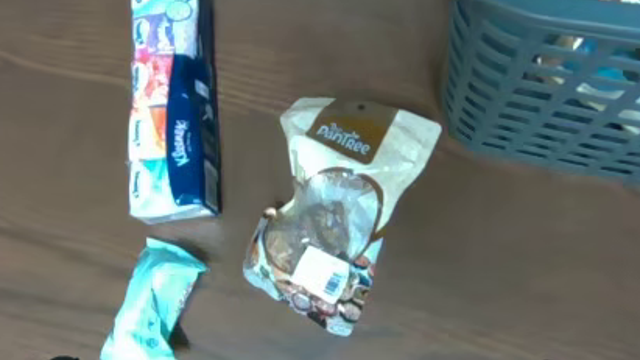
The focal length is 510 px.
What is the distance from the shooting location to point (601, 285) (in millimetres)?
468

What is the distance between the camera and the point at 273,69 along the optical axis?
1.851 ft

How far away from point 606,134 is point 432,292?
0.198 metres

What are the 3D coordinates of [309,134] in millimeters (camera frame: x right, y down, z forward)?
(-11, -42, 482)

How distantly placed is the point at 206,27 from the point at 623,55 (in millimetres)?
410

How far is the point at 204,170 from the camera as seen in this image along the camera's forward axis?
0.480 meters

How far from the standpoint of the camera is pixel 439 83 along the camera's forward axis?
54.6cm

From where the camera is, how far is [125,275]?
49.9cm

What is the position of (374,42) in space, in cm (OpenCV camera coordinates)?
(5.9, -15.0, 56.7)

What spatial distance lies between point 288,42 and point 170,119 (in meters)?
0.171

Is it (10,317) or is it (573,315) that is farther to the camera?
(10,317)

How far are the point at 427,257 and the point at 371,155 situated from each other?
0.372 ft

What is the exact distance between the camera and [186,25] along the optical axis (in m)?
0.519

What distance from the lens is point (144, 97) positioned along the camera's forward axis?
1.608 ft

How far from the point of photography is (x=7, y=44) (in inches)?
23.57

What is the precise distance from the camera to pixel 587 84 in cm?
32.5

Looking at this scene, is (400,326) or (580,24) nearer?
(580,24)

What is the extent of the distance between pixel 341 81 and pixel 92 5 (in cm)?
32.0

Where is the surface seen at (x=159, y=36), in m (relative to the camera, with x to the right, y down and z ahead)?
(-0.163, -0.144, 0.513)

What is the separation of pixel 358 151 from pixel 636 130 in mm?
217

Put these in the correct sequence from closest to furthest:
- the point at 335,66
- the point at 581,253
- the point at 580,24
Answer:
the point at 580,24
the point at 581,253
the point at 335,66

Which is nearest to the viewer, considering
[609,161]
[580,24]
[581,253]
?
[580,24]

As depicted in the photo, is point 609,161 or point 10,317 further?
point 10,317
